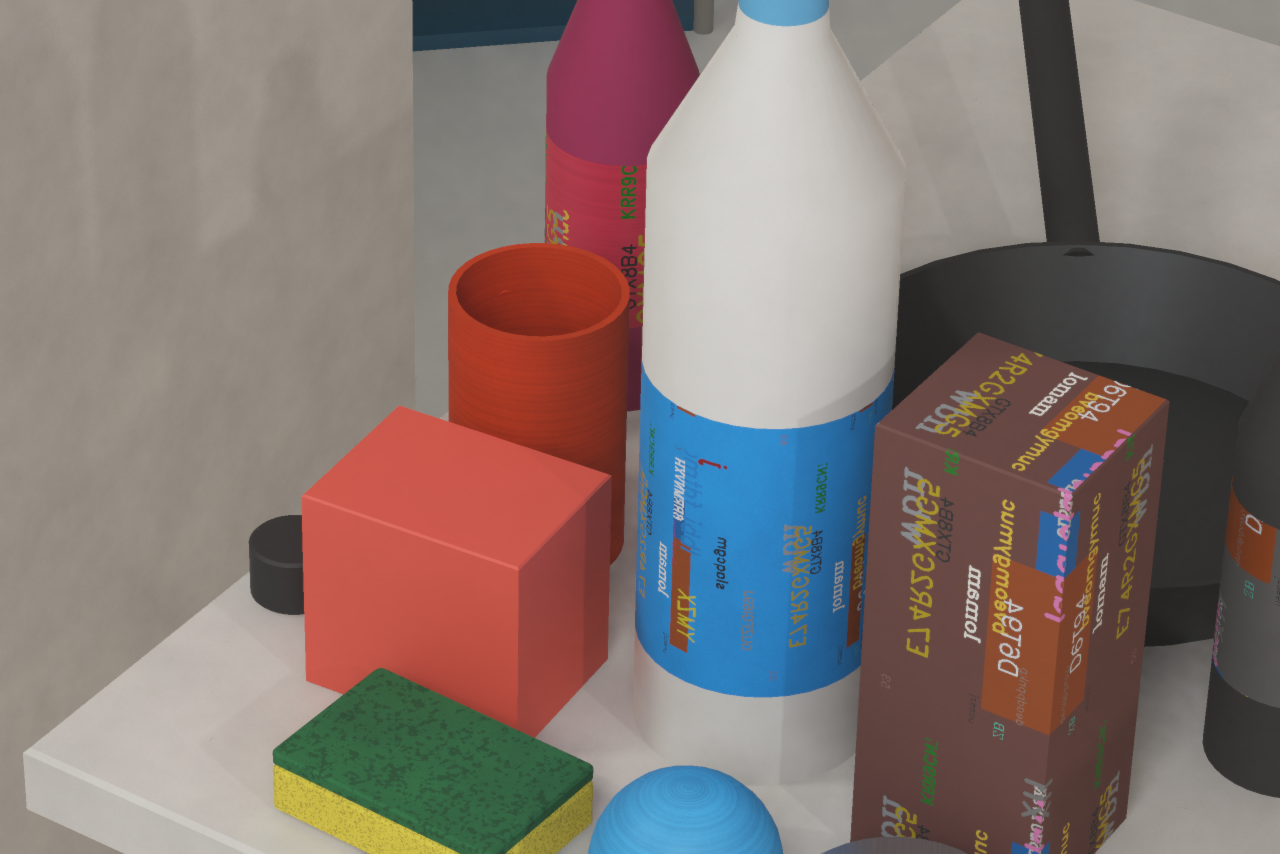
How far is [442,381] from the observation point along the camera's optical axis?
3.35 meters

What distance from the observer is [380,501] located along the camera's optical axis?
1.64 metres

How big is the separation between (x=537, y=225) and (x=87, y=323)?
51.26 inches

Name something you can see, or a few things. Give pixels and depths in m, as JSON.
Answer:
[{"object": "box", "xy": [458, 569], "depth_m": 1.624}]

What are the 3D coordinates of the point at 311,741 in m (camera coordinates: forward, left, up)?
(1.620, 0.116, -0.111)

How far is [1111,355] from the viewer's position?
187.3cm

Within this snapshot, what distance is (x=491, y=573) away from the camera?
5.306 feet

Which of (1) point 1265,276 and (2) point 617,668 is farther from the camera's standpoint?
(1) point 1265,276

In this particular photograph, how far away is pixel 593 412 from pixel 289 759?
0.19m

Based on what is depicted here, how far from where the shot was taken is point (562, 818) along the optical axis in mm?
1605

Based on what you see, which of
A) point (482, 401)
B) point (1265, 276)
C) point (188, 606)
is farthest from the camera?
point (188, 606)

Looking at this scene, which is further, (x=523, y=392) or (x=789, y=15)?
(x=523, y=392)

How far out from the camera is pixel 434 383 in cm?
334.6

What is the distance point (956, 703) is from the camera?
1.56 meters

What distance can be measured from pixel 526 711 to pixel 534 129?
2.03 metres

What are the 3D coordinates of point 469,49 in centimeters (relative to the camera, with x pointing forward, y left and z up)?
(375.4, 13.9, 30.9)

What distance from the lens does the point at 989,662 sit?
1540 millimetres

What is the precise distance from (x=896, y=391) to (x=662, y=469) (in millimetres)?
267
